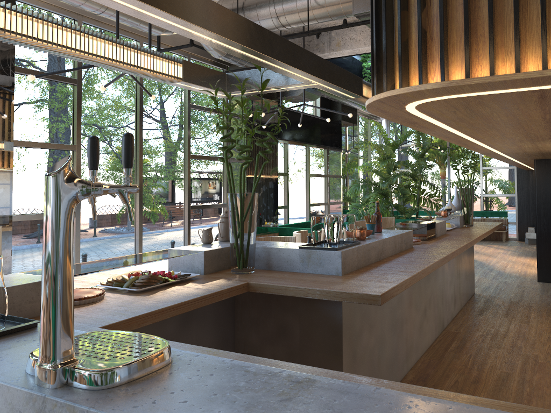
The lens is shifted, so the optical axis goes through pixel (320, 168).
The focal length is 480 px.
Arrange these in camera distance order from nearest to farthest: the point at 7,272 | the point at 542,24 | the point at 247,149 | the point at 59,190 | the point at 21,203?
the point at 59,190 → the point at 542,24 → the point at 247,149 → the point at 7,272 → the point at 21,203

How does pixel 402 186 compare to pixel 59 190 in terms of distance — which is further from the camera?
pixel 402 186

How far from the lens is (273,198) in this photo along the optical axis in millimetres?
9046

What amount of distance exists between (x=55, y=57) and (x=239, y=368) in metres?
5.79

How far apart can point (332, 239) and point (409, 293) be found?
4.94 ft

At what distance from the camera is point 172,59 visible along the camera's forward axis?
10.2 ft

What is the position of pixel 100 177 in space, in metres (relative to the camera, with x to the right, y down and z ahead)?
(-2.86, 0.12, 6.20)

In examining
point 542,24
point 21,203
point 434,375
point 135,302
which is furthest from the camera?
point 21,203

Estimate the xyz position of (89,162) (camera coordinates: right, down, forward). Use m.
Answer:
(-0.55, -0.01, 1.14)

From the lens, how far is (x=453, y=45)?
2149 mm

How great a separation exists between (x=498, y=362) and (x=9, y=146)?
5.13m

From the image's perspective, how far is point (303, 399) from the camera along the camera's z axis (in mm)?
897

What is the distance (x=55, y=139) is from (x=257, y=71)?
11.5 feet

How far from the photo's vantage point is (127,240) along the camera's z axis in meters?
6.56

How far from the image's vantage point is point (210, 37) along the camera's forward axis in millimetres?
2249

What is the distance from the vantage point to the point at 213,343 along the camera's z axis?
311 cm

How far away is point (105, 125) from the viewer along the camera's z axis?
6.29 m

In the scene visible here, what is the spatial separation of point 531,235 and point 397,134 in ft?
16.9

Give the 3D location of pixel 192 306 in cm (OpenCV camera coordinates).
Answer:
(-64, 69, 238)

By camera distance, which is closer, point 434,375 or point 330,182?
point 434,375

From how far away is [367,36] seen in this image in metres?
8.13

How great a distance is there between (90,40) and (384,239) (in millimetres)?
2396

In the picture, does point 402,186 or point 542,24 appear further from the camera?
point 402,186
